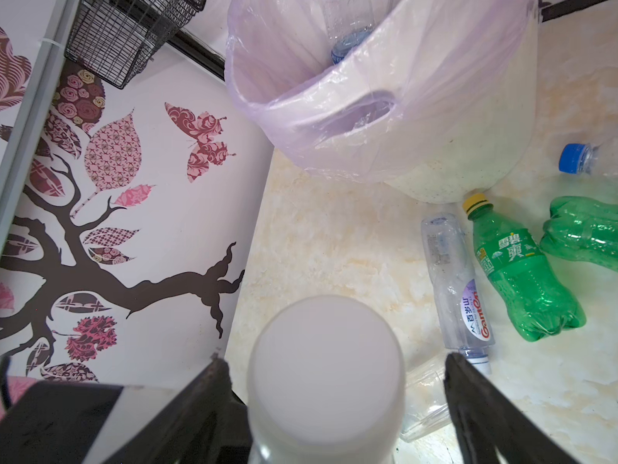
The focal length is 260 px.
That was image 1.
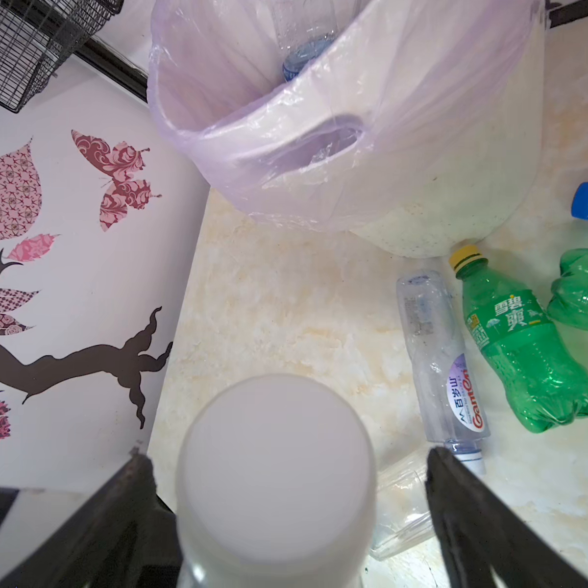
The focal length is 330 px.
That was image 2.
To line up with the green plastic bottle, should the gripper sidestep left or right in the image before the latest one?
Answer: Right.
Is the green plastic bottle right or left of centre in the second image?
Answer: Right.
